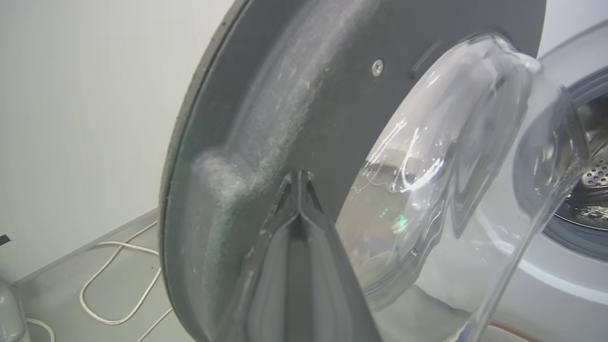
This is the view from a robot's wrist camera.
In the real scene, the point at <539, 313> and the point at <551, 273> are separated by ten centimetres, point to point.
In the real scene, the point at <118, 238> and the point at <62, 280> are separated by eighteen centimetres, point to point.
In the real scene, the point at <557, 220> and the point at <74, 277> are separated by one hundred nineteen centimetres, point to point.
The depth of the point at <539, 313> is forty-four centimetres.
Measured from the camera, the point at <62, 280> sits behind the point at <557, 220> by twenty-five centimetres.
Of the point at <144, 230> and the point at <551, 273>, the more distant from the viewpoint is the point at <144, 230>.
